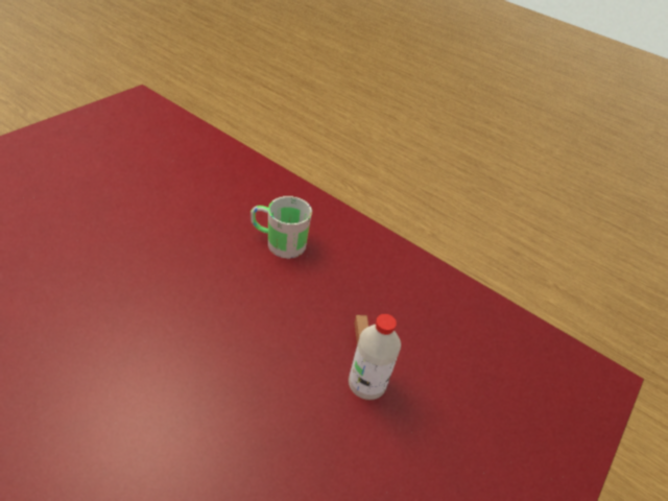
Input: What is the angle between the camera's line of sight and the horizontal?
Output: About 44°
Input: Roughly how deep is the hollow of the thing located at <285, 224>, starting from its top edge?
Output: About 9.4 cm
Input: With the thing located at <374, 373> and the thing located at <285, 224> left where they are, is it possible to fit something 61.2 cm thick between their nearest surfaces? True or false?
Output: False
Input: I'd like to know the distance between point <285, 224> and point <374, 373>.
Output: About 35.3 cm
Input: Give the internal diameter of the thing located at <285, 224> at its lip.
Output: About 8.2 cm
